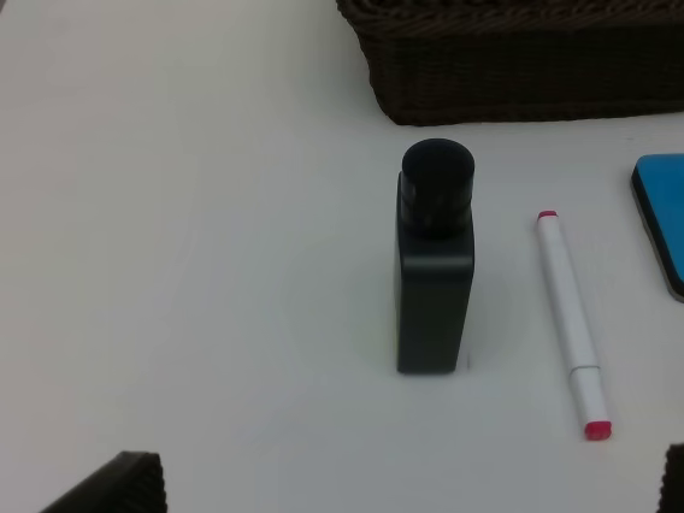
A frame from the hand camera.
gripper approach distance the dark green pump bottle at (434,290) = 21.1 cm
side shift to align with the dark green pump bottle at (434,290) = Right 1.7 cm
